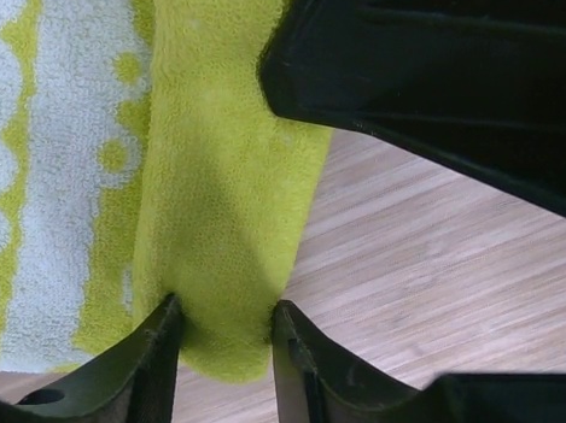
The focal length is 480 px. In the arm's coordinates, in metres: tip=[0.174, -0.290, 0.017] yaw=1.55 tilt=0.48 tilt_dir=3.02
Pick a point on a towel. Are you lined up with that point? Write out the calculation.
Towel: at (74, 159)
Spot straight below the gripper: (229, 311)
Offset right in the picture ≈ -0.042 m
Offset up in the picture ≈ 0.049 m
Picture right, in the arm's axes = (cos(yaw), sin(yaw)) = (cos(1.55), sin(1.55)) = (0.021, 1.000)
Picture up, in the arm's axes = (-sin(yaw), cos(yaw)) = (-1.000, 0.021)
Move = offset right × picture right + offset up × picture up = -0.042 × (0.021, 1.000) + 0.049 × (-1.000, 0.021) = (-0.050, -0.041) m
New position = tip + move = (0.174, -0.290) + (-0.050, -0.041) = (0.124, -0.331) m
Distance to move = √((-0.050)² + (-0.041)²) = 0.065 m
Lined up (within 0.02 m)? 0.065 ≥ 0.02, so no
